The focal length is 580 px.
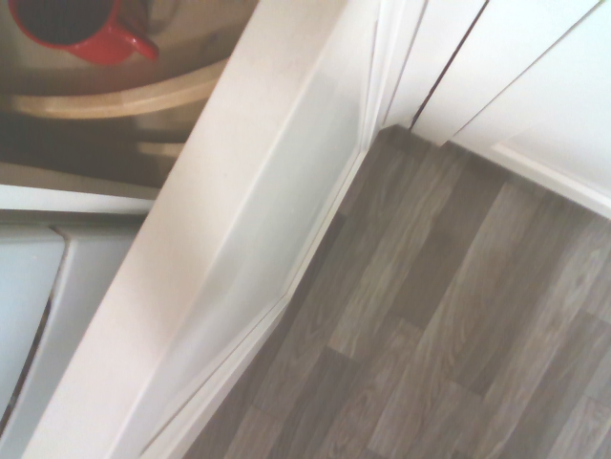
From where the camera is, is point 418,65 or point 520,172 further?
point 520,172

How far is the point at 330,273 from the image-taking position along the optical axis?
0.919m

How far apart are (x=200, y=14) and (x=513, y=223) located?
59.6 centimetres

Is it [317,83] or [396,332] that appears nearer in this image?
[317,83]

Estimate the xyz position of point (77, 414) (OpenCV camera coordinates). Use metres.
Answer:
(-0.054, 0.045, 0.139)

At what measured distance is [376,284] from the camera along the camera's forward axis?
2.998 feet

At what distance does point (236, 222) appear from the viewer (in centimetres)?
13.9

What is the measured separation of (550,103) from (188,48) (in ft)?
1.070

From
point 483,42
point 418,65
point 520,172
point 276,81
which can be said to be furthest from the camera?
point 520,172

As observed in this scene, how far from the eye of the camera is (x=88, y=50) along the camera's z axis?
0.458 metres

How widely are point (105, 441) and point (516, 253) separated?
2.772ft

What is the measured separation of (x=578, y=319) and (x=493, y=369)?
0.488 feet

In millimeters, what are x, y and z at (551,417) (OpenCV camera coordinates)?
(375, 295, 896)

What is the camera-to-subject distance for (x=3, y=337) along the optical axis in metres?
0.596

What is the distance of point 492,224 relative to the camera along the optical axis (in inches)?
35.41

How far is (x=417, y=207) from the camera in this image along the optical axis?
2.977 ft

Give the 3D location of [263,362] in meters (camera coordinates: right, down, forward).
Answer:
(-0.070, 0.221, 0.930)

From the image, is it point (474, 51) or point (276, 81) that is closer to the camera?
point (276, 81)

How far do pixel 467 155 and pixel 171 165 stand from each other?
451 mm

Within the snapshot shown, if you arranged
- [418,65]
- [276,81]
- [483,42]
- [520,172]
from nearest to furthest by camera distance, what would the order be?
[276,81] → [483,42] → [418,65] → [520,172]

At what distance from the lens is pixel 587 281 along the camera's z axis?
890 mm

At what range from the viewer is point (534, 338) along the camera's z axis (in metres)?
0.896

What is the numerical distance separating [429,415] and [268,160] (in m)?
0.856
